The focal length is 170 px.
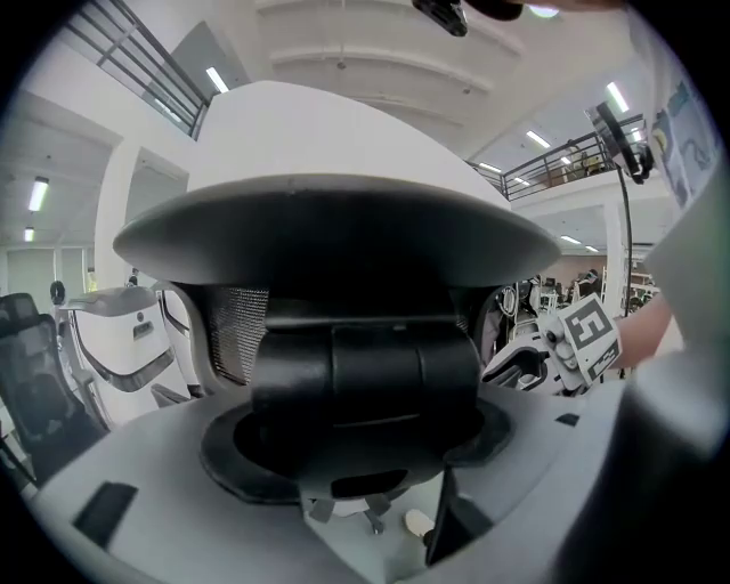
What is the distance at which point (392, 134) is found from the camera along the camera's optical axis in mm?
1418

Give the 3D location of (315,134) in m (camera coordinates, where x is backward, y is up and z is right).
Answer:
(-1.297, 1.539, -0.473)

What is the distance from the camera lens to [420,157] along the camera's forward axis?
149.7 cm

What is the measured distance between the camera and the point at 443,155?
1.530m

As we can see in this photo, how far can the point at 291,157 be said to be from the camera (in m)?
1.303

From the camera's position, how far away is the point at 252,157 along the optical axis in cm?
123.1

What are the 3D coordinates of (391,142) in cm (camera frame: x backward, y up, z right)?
(-142.9, 153.9, 28.6)

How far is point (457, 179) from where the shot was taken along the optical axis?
5.196ft

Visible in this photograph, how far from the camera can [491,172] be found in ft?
10.769

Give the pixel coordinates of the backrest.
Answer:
[236, 331]

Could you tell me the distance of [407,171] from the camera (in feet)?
4.904
